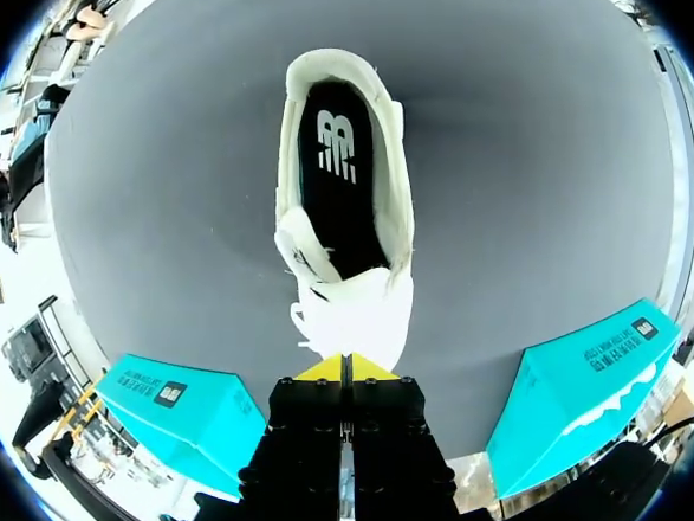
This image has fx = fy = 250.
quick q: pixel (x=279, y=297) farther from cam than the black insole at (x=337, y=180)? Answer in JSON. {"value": true}
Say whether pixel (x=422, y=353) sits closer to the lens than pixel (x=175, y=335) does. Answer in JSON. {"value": true}
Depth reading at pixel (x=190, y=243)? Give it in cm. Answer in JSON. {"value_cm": 26.2}
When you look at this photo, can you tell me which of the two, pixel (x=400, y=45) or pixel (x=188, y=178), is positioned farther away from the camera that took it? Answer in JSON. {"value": "pixel (x=188, y=178)"}
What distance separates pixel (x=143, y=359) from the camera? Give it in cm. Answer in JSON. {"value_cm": 36.3}
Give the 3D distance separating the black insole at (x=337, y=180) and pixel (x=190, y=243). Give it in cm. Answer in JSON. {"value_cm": 20.2}
